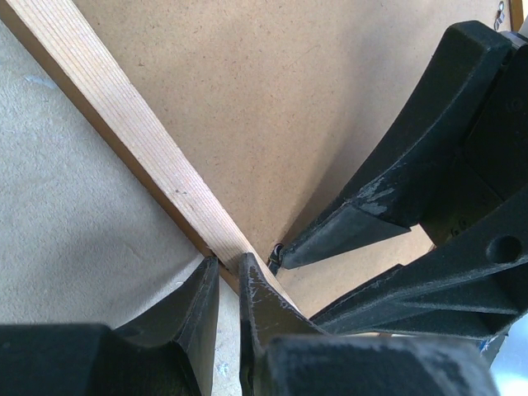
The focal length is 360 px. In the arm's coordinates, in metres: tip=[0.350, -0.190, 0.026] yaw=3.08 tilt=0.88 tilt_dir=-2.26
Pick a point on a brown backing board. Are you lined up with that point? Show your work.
Brown backing board: at (275, 80)
Going straight down, the gripper lands at: (210, 251)
Gap right in the image ≈ 0.027 m
Gap up in the image ≈ 0.077 m
Image right, in the arm's axes = (cos(yaw), sin(yaw)) = (cos(3.08), sin(3.08)) = (-0.998, 0.062)
Image up, in the arm's axes = (-sin(yaw), cos(yaw)) = (-0.062, -0.998)
Move = gap right * image right + gap up * image up = 0.027 * (-0.998, 0.062) + 0.077 * (-0.062, -0.998) = (-0.032, -0.075) m
Goal = tip + move = (0.350, -0.190) + (-0.032, -0.075) = (0.318, -0.265) m
Distance to move = sqrt((-0.032)^2 + (-0.075)^2) = 0.082 m
Lined up (within 0.02 m)? 0.082 >= 0.02, so no
